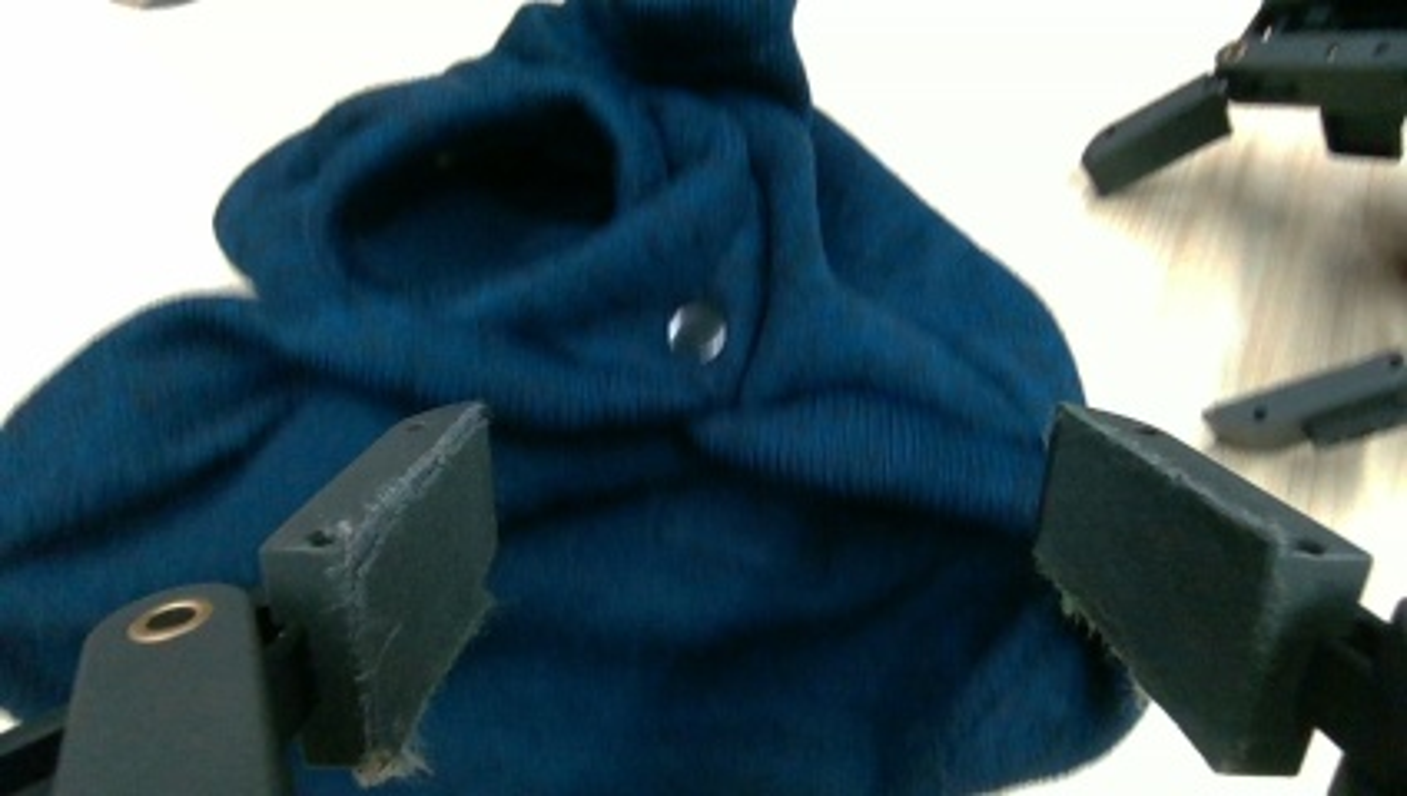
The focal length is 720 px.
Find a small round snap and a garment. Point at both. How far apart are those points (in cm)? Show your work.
Small round snap: pixel (698, 333), depth ≈ 14.3 cm
Garment: pixel (665, 412), depth ≈ 13.7 cm
Offset across the image ≈ 1.7 cm
Depth offset = 14.3 - 13.7 = 0.6 cm
Straight-line distance = sqrt(offset across the image^2 + depth offset^2) = sqrt(1.7^2 + 0.6^2) = 1.8 cm
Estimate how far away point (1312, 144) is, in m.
0.27
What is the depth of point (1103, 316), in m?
0.22
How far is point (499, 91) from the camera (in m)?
0.15
